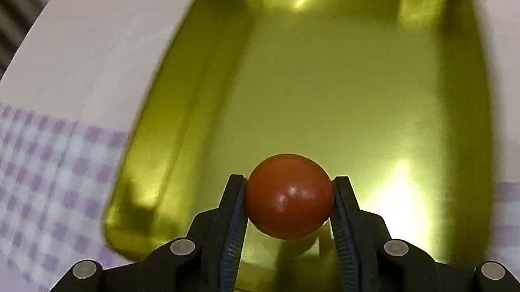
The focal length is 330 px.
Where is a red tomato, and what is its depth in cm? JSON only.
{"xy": [289, 196], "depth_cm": 10.1}
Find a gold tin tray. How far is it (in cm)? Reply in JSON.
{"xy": [339, 79], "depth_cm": 21.2}
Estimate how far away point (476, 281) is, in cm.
6.2
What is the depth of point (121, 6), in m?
0.294
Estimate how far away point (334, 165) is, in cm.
18.4
